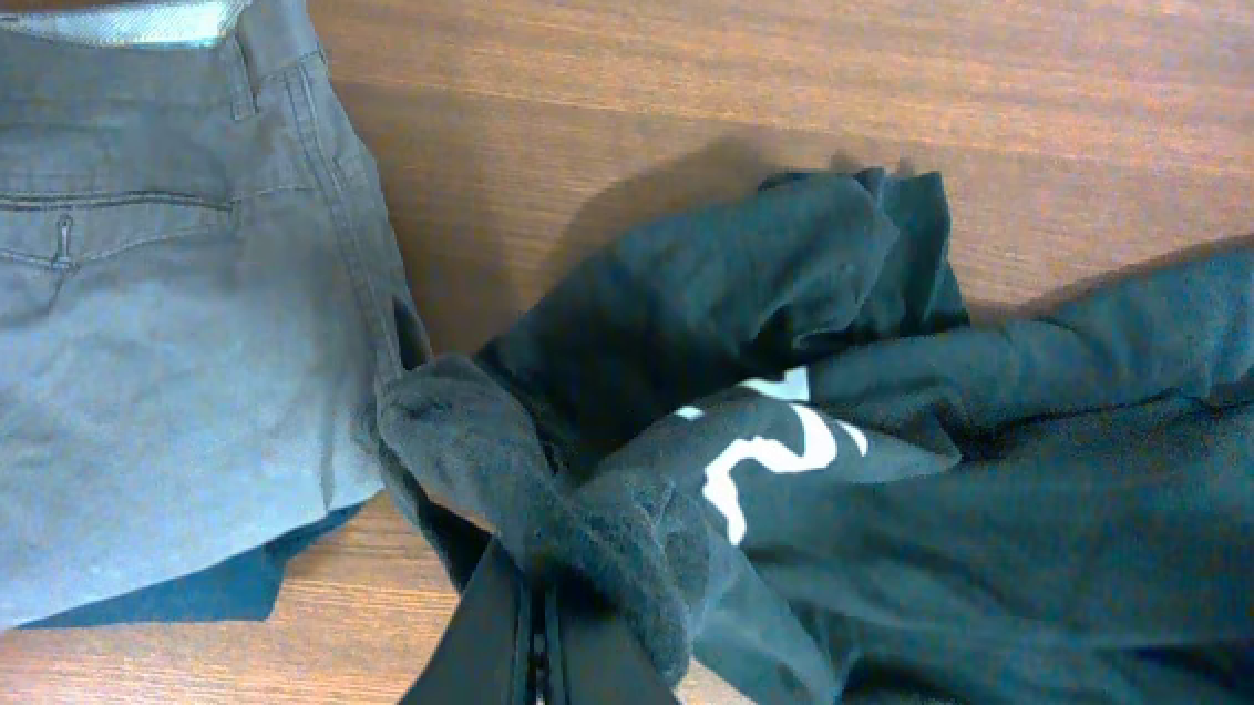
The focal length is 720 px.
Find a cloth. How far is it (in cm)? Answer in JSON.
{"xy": [125, 302], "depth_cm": 29.5}
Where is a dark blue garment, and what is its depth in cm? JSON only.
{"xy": [227, 593], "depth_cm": 32.1}
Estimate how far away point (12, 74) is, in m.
0.325
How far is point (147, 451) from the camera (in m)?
0.291
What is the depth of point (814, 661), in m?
0.340
